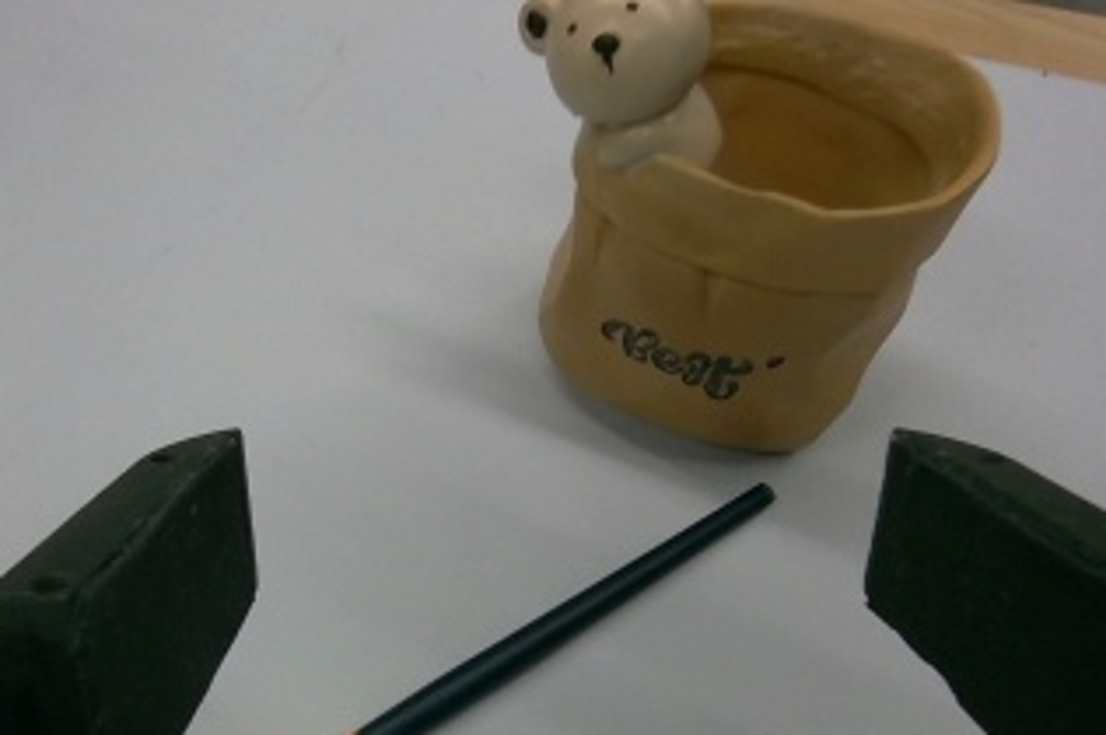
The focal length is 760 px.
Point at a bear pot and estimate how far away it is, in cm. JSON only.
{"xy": [768, 246], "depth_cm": 13.5}
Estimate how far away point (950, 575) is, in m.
0.09
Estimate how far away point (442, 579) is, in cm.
17.3
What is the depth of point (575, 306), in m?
0.18
